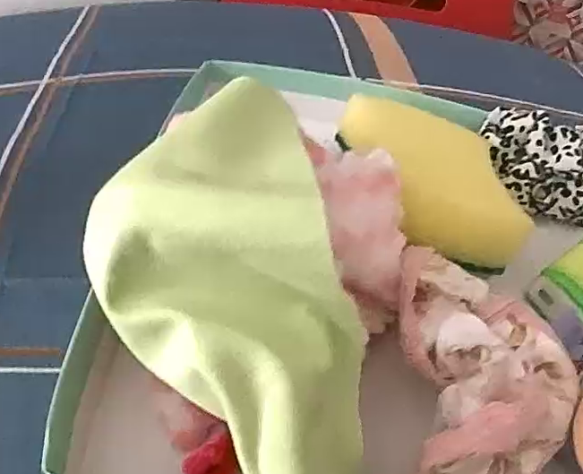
depth difference (pixel (484, 42) farther than pixel (475, 373)): 307 mm
pixel (436, 59) camera distance: 409 mm
lens-to-pixel (420, 120) distance: 262 mm
pixel (151, 422) depth from viewpoint: 174 mm
distance camera to pixel (0, 331): 193 mm
pixel (157, 448) camera depth: 167 mm
distance from pixel (151, 422) to pixel (484, 42): 443 mm
